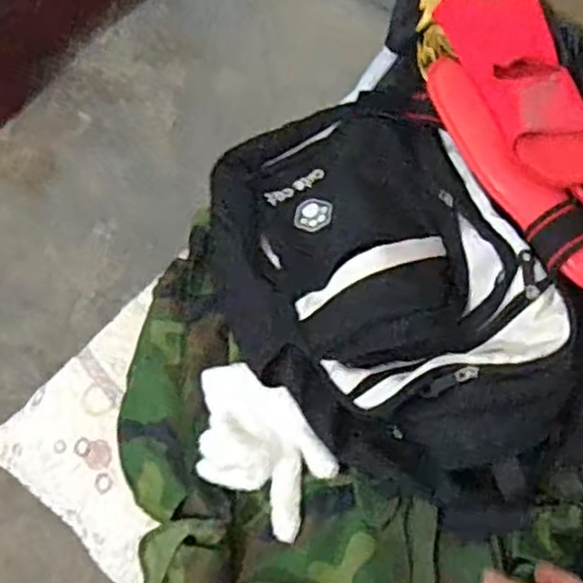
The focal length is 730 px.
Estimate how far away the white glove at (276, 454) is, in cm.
75.3
